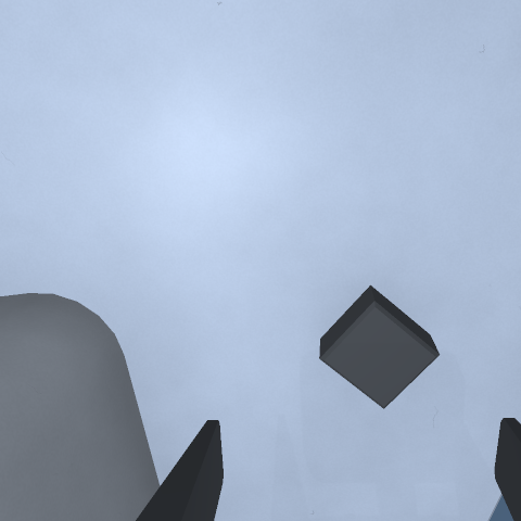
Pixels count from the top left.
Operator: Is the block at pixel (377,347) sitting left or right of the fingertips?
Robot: right
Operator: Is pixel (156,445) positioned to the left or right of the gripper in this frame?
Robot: left
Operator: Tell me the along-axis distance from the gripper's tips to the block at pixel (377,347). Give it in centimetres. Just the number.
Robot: 5.3
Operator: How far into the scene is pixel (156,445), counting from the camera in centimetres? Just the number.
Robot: 19.4
